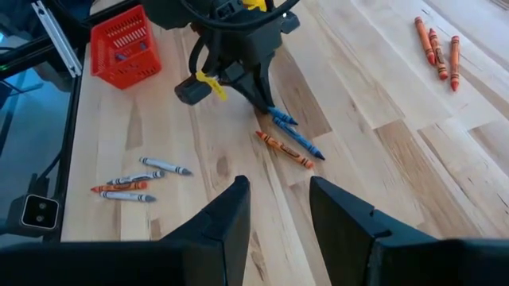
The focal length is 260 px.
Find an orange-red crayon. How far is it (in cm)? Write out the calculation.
Pixel: (276, 145)
Opposite edges: (256, 132), (312, 166)
Size in pixels = √((312 − 256)² + (166 − 132)²) = 66 px
Actual size ≈ 8.9 cm
Depth = focal length × actual size / size in pixels = 260 × 8.9 / 66 = 35.1 cm
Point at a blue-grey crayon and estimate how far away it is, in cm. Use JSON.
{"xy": [297, 137], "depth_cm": 33.6}
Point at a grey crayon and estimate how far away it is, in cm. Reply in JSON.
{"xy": [153, 175], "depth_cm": 36.4}
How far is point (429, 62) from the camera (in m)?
0.348
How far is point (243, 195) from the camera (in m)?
0.084
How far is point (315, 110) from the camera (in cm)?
35.8
